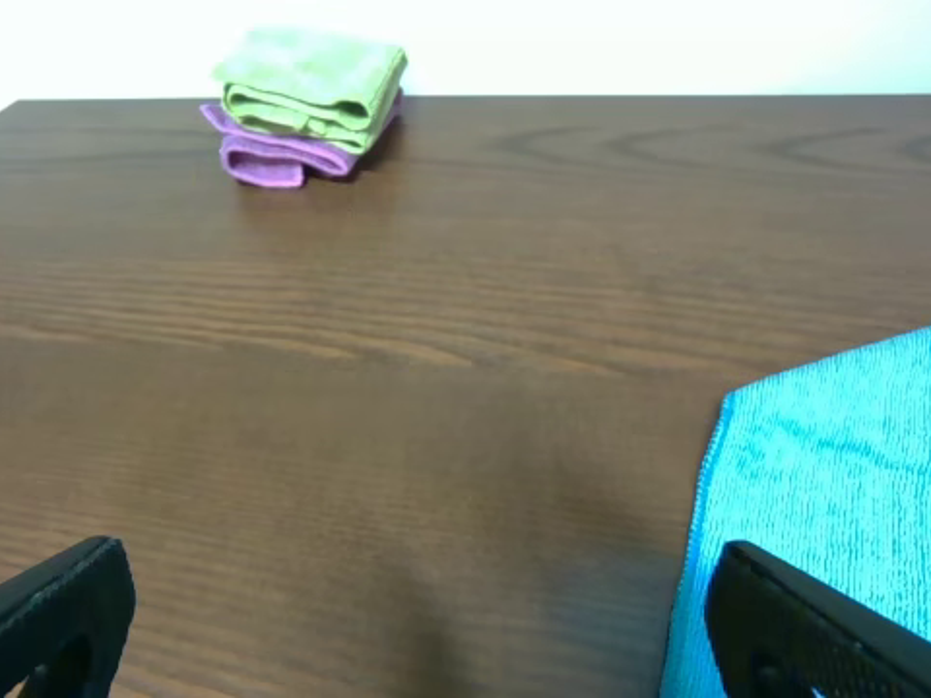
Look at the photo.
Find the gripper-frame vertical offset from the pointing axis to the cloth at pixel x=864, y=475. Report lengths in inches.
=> It's 3.5 in down.
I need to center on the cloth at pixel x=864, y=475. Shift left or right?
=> My answer: right.
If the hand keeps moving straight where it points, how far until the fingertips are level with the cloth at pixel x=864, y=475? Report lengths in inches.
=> About 5.5 in.
